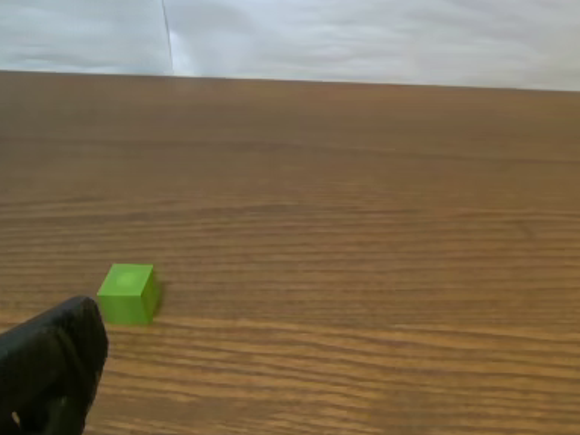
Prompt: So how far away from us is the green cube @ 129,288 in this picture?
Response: Around 29.9 cm.

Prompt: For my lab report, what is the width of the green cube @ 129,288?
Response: Around 3.6 cm.

